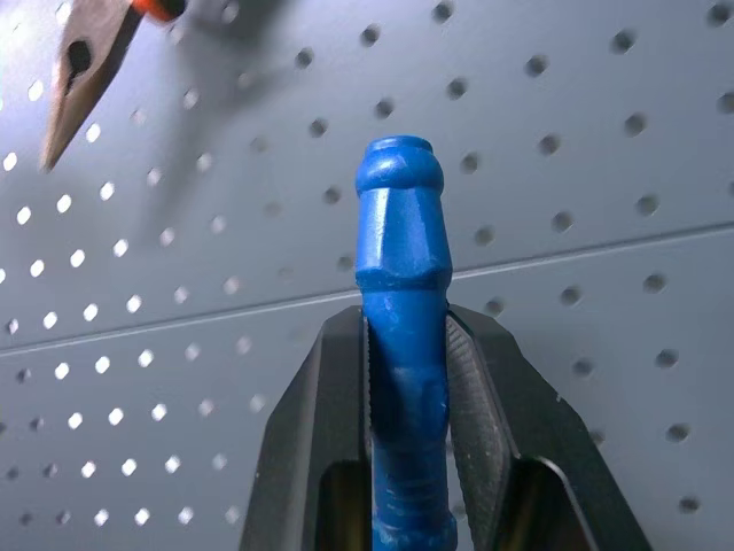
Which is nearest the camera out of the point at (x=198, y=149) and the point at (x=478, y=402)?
The point at (x=478, y=402).
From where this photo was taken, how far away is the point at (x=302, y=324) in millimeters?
164mm.
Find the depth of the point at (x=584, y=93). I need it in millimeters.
142mm.
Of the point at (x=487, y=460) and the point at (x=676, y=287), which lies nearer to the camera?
The point at (x=487, y=460).
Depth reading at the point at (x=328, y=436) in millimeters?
61mm.
